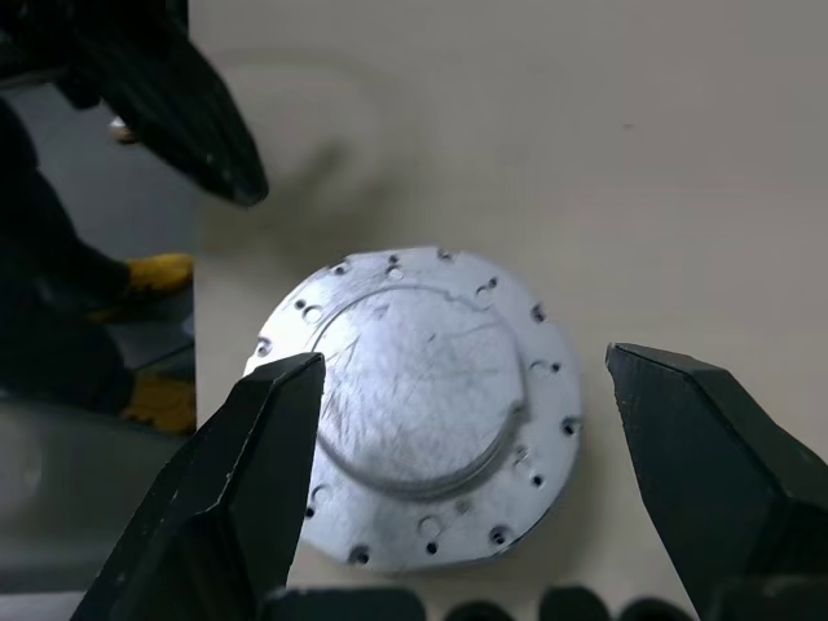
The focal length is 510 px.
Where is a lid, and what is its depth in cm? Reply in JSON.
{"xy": [421, 408], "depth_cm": 12.9}
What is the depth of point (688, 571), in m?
0.074
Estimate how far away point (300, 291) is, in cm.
15.2
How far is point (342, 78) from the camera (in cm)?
25.6
